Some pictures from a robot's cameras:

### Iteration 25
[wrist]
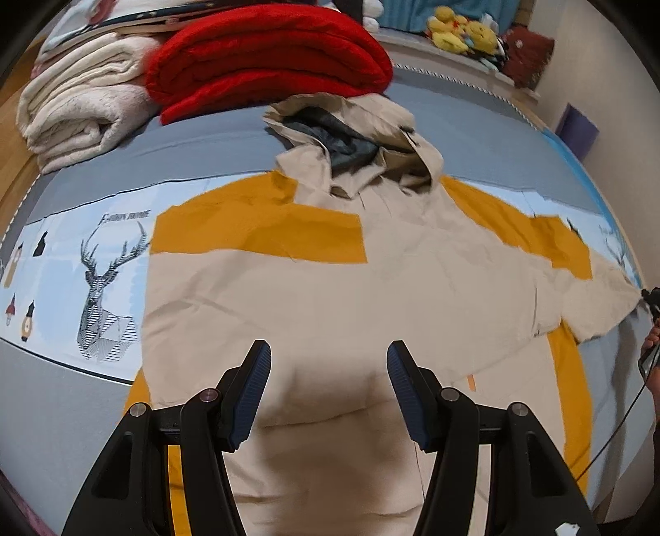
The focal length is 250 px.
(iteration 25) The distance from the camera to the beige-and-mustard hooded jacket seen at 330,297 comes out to 9.9 inches.

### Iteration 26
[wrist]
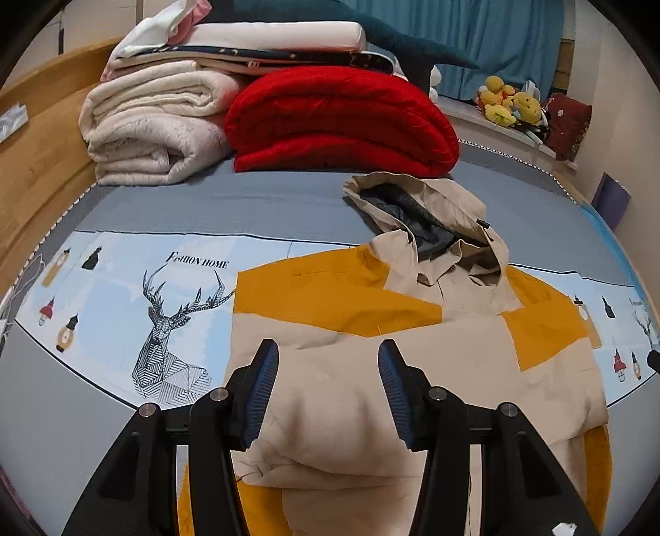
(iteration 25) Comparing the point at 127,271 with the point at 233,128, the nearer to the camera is the point at 127,271.

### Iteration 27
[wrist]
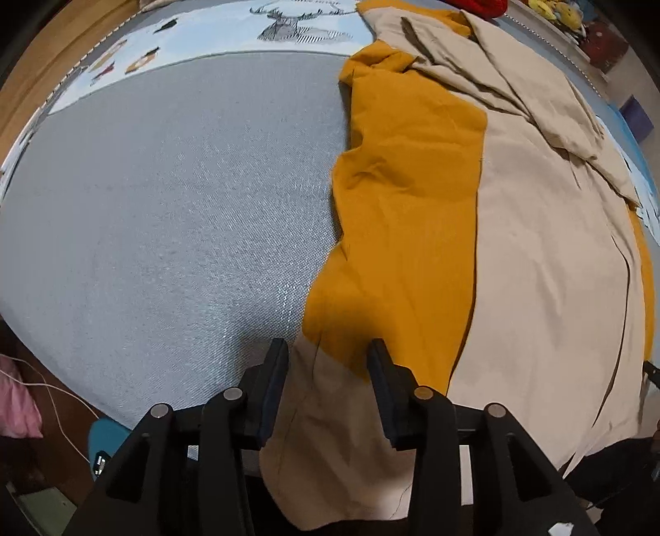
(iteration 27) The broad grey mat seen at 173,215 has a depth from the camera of 5.7 inches.
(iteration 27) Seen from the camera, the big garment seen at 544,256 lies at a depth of 5.2 inches.
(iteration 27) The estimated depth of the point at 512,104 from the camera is 7.0 inches.
